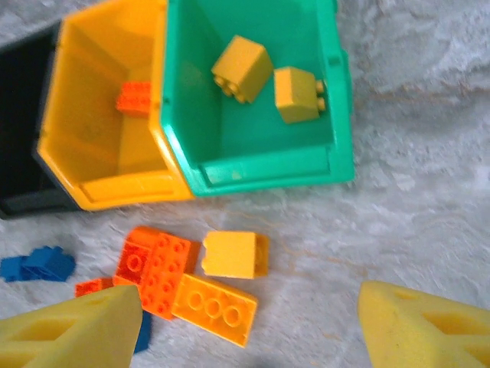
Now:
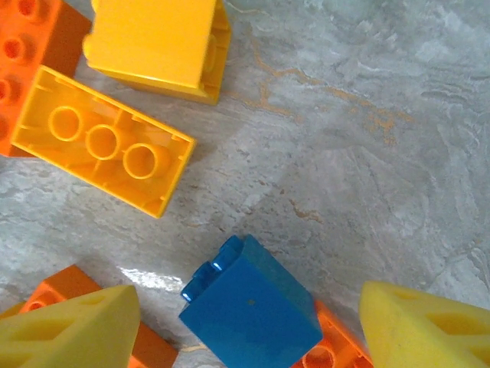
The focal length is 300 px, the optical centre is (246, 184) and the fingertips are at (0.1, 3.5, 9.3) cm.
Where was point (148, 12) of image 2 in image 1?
[228, 246]
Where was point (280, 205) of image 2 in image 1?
[313, 331]
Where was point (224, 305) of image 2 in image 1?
out of view
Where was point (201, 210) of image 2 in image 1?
[268, 339]
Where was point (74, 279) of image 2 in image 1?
out of view
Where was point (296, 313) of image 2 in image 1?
out of view
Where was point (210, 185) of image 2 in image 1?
[271, 323]
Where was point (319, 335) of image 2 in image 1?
out of view
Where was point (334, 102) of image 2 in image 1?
[330, 265]
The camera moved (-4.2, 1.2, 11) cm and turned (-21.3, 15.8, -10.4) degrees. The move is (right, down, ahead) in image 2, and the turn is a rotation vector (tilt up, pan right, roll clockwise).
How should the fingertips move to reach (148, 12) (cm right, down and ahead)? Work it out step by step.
Match in image 1: (228, 246)
Lens distortion: small
With the camera's turn undone = (228, 246) rotated by (21.3, -15.8, 10.4) degrees = (140, 121)
Parallax in y = 121 - 12 = 109 px
Pixels from centre = 121 - 184 = -63 px
Depth = (focal length * move down - pixels from centre * move ahead) / parallax = (300 * 1.2 - (-63) * 11) / 109 = (360 - (-693)) / 109 = 1053 / 109 = 9.7 cm
Right of the camera = (x - centre x) * depth / focal length = (148 - 246) * 9.7 / 300 = -3.2 cm
Down from the camera = (y - centre y) * depth / focal length = (12 - 184) * 9.7 / 300 = -5.6 cm
Offset = (right, down, depth) - fingertips = (-3.2, -5.6, 9.7) - (0.1, 3.5, 9.3) = (-3.3, -9.1, 0.4) cm
Is that point where the fingertips would close? no
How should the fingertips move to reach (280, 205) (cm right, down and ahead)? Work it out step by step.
Match in image 1: (313, 331)
Lens distortion: small
With the camera's turn undone = (313, 331) rotated by (21.3, -15.8, 10.4) degrees = (211, 209)
Parallax in x = 211 - 280 = -69 px
Pixels from centre = 211 - 246 = -35 px
Depth = (focal length * move right - pixels from centre * move ahead) / parallax = (300 * (-4.2) - (-35) * 11) / (-69) = (-1260 - (-385)) / (-69) = -875 / (-69) = 12.7 cm
Right of the camera = (x - centre x) * depth / focal length = (280 - 246) * 12.7 / 300 = 1.4 cm
Down from the camera = (y - centre y) * depth / focal length = (205 - 184) * 12.7 / 300 = 0.9 cm
Offset = (right, down, depth) - fingertips = (1.4, 0.9, 12.7) - (0.1, 3.5, 9.3) = (1.3, -2.6, 3.4) cm
Is that point where the fingertips would close? no
